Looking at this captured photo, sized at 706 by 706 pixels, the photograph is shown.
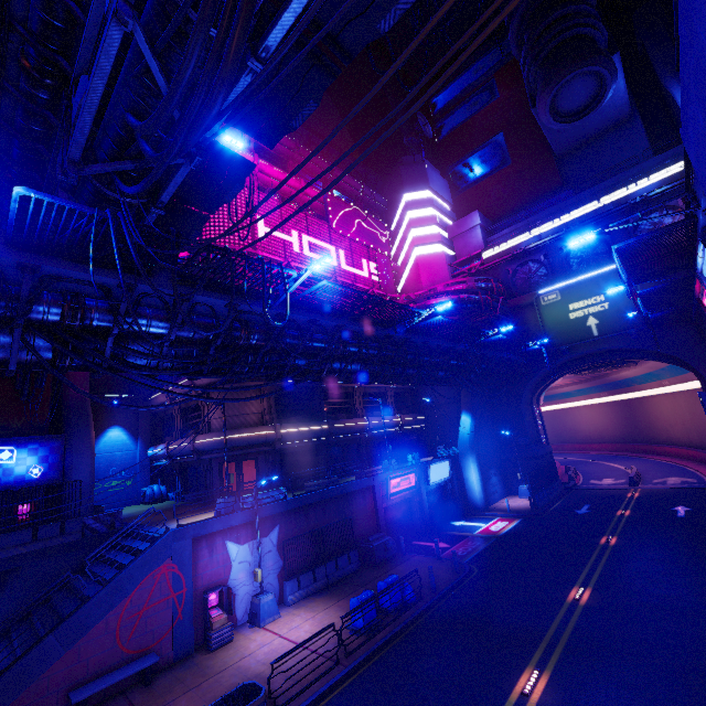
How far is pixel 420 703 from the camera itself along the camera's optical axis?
1003 cm

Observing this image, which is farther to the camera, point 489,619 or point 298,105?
point 489,619

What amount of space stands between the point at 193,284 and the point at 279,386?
58.3 feet

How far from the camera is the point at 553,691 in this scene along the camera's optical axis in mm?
9820

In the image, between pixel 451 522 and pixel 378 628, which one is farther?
pixel 451 522

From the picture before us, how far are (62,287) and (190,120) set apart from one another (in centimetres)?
701

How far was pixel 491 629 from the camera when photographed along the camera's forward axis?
43.0ft

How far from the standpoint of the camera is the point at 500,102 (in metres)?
47.8

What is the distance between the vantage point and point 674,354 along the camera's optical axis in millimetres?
27141

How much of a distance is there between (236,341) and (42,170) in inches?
356

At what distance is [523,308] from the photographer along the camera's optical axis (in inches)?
1378

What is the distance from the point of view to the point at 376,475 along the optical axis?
78.3 feet

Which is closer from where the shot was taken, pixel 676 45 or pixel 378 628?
pixel 676 45

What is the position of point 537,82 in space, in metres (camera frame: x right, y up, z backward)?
(17.11, 25.08, -32.69)

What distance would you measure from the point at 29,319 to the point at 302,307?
25.7 ft

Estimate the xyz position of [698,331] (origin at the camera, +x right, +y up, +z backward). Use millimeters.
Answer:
(25701, 1599, -26234)

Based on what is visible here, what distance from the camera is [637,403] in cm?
4925

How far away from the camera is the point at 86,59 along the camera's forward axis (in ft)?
25.6

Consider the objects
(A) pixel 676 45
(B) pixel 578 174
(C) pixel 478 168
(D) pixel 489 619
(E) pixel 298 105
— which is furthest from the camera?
(C) pixel 478 168

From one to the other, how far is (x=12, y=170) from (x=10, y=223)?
785 centimetres

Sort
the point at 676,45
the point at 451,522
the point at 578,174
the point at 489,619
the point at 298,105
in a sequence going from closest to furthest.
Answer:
the point at 676,45, the point at 298,105, the point at 489,619, the point at 451,522, the point at 578,174

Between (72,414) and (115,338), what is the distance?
1822 centimetres

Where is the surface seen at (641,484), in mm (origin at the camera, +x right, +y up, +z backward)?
(26124, -11938, -31969)
